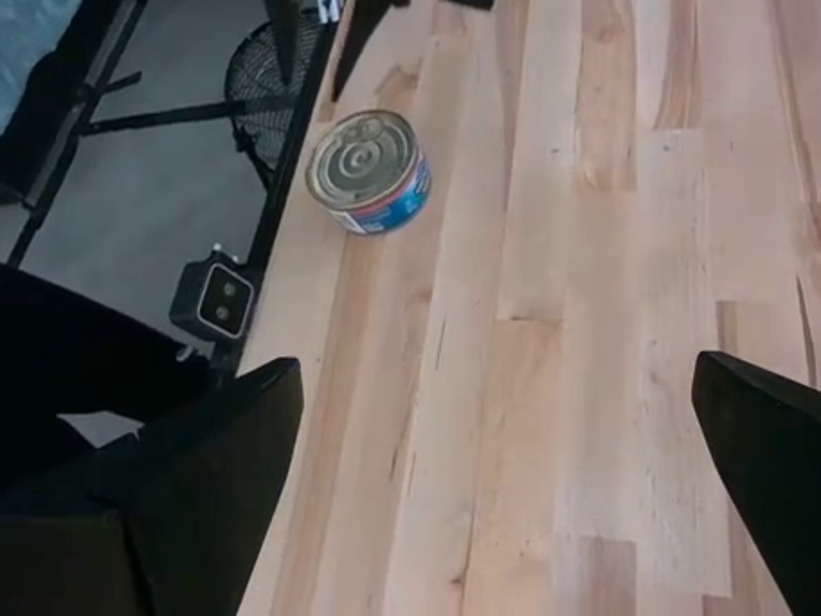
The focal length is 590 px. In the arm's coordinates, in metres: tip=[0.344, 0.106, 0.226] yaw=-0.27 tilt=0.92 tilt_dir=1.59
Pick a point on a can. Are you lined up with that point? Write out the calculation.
Can: at (369, 175)
Where the gripper would land, going straight down: (634, 529)
Error right in the picture: about -0.141 m
Error up in the picture: about 0.230 m
Picture right, in the arm's axes = (cos(yaw), sin(yaw)) = (cos(-0.27), sin(-0.27)) = (0.964, -0.267)
Picture up, in the arm's axes = (-sin(yaw), cos(yaw)) = (0.267, 0.964)
Move = error right * picture right + error up * picture up = -0.141 * (0.964, -0.267) + 0.230 * (0.267, 0.964) = (-0.075, 0.259) m
New position = tip + move = (0.344, 0.106) + (-0.075, 0.259) = (0.269, 0.365) m
Distance to move = sqrt((-0.075)^2 + 0.259^2) = 0.270 m
Lined up (within 0.02 m)? 0.270 >= 0.02, so no
